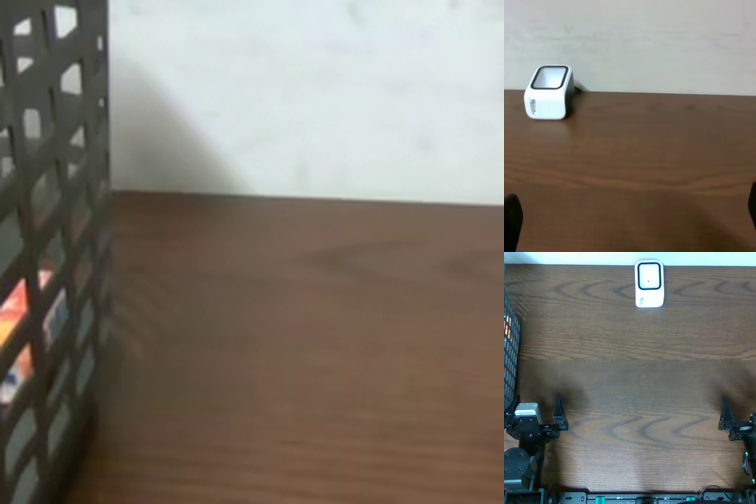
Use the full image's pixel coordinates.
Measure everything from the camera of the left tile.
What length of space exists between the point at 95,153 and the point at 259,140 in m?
0.281

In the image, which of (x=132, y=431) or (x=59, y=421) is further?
(x=132, y=431)

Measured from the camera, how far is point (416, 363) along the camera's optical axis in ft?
1.394

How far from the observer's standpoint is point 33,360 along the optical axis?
281mm

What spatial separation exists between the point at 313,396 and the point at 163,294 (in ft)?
0.440

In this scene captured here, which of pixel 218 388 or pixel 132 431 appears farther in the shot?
pixel 218 388

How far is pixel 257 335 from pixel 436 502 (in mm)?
155

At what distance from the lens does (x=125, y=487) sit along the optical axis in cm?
35.1

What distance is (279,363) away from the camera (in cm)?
43.1

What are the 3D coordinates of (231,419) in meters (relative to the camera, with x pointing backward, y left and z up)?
(-0.390, 0.009, -0.080)

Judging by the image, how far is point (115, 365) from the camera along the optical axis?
43.6 cm

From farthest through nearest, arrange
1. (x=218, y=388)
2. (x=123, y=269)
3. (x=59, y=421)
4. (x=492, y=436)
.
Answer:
(x=123, y=269) > (x=218, y=388) > (x=492, y=436) > (x=59, y=421)

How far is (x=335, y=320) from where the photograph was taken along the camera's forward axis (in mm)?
465

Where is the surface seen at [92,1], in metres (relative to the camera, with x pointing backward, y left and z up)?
(-0.321, 0.057, 0.091)

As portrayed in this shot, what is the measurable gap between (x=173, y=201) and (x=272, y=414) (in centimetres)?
26.8

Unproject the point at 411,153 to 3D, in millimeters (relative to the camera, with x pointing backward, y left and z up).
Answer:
(-601, -117, 71)

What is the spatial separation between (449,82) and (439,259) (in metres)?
0.132

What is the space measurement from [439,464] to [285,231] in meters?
0.251

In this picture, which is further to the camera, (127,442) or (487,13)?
(487,13)

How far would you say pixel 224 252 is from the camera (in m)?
0.550

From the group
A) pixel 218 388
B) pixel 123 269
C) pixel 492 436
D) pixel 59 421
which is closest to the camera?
pixel 59 421

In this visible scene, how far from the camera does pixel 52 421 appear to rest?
0.310 metres

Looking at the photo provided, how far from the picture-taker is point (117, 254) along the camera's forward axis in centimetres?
55.2
